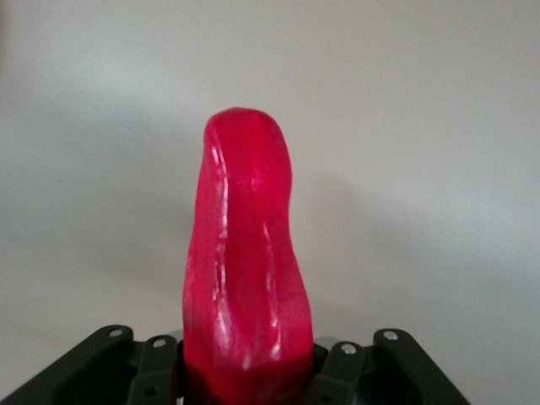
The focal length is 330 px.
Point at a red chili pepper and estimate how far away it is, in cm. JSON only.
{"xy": [248, 335], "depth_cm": 10.0}
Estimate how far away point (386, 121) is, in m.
0.239
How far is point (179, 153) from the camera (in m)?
0.255
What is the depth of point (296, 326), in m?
0.108
